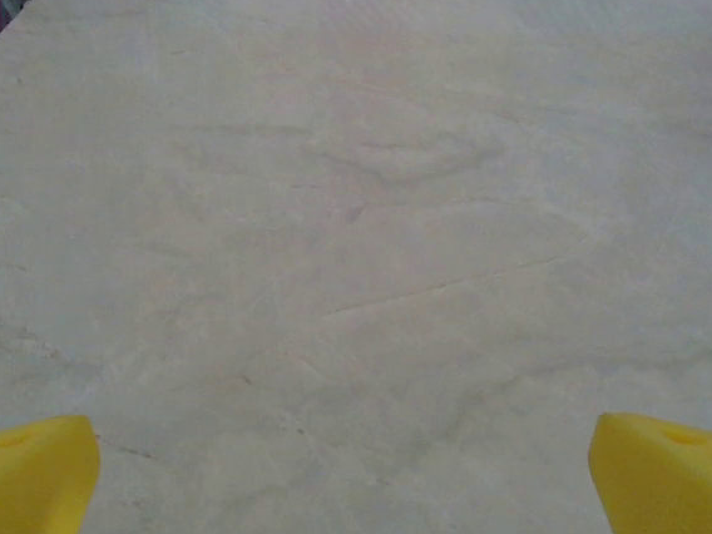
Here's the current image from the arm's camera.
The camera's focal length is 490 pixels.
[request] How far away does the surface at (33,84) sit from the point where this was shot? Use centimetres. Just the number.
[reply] 29.1
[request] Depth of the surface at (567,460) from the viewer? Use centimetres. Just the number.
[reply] 16.3
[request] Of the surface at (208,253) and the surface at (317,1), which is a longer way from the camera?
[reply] surface at (317,1)
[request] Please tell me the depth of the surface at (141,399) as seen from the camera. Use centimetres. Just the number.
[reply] 17.6
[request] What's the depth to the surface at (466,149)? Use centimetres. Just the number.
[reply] 25.0
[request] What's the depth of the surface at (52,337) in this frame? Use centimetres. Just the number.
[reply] 19.1
